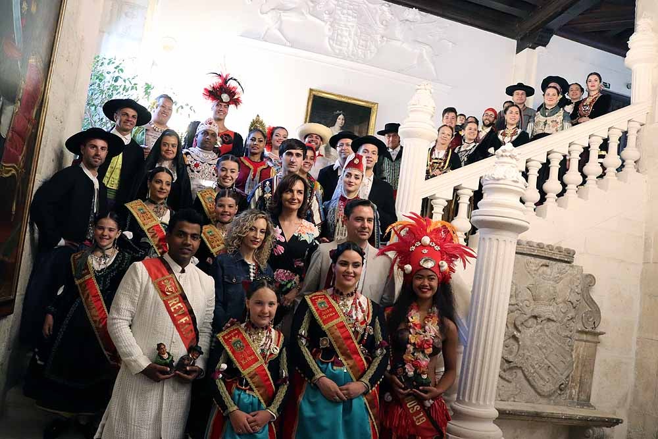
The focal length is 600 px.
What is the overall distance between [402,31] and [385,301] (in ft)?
25.2

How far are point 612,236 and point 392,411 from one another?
127 inches

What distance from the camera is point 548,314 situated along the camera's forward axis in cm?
446

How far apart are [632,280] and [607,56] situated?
709 cm

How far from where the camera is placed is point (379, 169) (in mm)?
5832

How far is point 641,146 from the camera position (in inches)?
222

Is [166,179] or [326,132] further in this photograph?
[326,132]

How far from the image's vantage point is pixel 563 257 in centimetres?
457

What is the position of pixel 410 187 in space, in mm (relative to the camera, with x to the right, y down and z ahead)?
(599, -231, 4395)

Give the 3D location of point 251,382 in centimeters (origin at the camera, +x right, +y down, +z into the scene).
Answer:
(-37, 78, 287)

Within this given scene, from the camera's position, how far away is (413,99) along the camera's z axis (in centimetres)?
450

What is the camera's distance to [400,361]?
10.5 feet

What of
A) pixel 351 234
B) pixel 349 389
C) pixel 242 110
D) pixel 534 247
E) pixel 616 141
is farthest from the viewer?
pixel 242 110

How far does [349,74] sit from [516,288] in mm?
6367

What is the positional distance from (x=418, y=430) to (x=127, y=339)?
1529 millimetres

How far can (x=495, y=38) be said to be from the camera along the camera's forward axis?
10.7 meters

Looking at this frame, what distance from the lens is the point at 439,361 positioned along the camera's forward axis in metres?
3.43

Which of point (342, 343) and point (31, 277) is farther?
point (31, 277)

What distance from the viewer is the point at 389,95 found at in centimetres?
1006

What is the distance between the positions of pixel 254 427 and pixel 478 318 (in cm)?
141

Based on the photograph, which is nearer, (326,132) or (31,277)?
(31,277)

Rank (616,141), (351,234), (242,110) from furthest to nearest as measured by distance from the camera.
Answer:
(242,110) → (616,141) → (351,234)

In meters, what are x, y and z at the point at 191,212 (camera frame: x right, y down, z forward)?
(-0.69, -0.04, 3.04)
